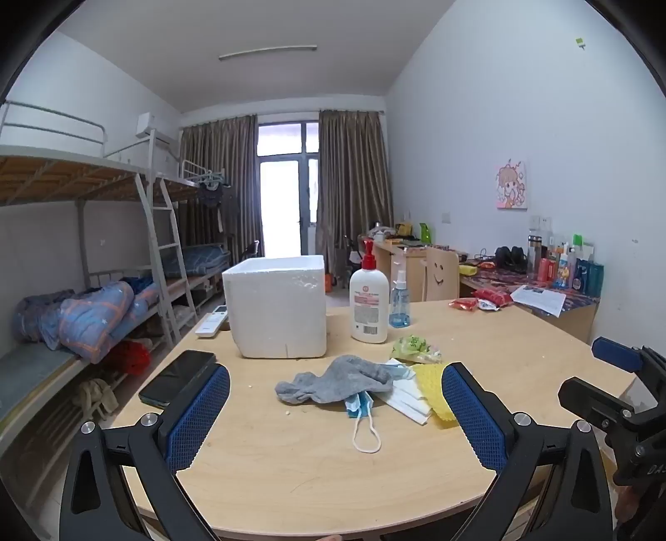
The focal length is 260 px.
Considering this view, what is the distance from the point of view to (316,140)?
140.80 inches

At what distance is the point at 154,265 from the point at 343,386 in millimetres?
1837

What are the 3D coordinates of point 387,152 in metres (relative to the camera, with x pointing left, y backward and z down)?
(-0.825, -3.581, -2.171)

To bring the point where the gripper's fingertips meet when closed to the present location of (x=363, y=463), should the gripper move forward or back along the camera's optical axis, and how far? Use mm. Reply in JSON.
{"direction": "forward", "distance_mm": 97}

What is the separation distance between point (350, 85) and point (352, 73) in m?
0.37

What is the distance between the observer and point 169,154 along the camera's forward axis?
294.7 cm

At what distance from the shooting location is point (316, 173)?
3.73m

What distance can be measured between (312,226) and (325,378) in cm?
374.5

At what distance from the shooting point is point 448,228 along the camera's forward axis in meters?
2.15

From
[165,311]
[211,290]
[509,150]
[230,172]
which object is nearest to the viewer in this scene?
[509,150]

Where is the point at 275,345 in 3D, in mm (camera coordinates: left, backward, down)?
(105, -441, 100)

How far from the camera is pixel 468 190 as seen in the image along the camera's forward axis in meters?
1.75

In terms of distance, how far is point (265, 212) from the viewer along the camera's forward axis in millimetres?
3803

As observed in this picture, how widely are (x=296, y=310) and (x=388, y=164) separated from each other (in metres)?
3.88

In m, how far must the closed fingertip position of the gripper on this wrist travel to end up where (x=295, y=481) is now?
0.18

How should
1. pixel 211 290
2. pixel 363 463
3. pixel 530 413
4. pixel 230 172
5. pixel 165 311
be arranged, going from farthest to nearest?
1. pixel 230 172
2. pixel 211 290
3. pixel 165 311
4. pixel 530 413
5. pixel 363 463

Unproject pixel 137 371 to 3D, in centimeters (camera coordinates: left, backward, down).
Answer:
(136.3, -132.0, 56.3)

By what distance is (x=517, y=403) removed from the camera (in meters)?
0.28

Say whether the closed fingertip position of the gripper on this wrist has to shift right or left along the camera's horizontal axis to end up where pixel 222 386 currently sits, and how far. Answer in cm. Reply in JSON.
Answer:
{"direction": "left", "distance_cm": 4.6}

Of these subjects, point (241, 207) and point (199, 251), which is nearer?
point (199, 251)

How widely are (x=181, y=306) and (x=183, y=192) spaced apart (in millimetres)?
1474

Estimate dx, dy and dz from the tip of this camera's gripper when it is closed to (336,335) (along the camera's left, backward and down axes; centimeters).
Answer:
(-0.3, -41.5, 6.4)

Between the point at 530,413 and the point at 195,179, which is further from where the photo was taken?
the point at 195,179

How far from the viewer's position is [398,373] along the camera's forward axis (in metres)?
0.36

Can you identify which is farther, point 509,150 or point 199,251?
point 199,251

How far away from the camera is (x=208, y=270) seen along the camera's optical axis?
2932mm

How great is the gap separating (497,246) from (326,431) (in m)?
1.72
